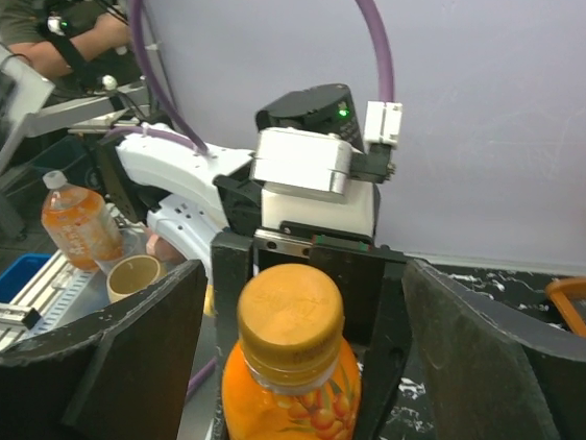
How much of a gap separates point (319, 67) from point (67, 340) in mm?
591

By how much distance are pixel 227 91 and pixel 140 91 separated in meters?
0.14

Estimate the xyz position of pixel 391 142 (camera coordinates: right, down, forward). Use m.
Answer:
(0.042, -0.033, 0.174)

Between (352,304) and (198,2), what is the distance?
1.790 feet

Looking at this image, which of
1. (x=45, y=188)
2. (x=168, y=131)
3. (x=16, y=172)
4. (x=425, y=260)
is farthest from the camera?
(x=45, y=188)

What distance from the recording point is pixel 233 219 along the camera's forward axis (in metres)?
0.35

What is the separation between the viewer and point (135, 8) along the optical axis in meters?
0.21

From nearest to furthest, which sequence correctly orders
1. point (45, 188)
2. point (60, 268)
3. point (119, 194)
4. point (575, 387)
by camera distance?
point (575, 387)
point (119, 194)
point (60, 268)
point (45, 188)

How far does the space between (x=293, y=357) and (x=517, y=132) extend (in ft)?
1.97

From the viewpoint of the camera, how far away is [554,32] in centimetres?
50.5

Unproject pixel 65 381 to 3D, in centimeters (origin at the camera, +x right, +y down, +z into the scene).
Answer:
(-3.6, 2.5, 6.5)

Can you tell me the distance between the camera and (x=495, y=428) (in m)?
0.08

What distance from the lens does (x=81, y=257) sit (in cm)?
76.7

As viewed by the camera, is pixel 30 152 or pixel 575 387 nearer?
pixel 575 387

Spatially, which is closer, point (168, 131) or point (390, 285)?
point (390, 285)

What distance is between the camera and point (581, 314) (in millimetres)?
613

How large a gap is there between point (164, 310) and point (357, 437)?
13.8 centimetres

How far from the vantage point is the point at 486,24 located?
0.52 m

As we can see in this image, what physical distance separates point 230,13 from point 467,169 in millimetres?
441

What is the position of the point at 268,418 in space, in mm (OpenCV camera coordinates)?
(-10, 79, 164)

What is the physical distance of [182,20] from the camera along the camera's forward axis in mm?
611

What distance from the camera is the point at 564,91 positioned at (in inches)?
21.50

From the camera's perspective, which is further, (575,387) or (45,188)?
(45,188)
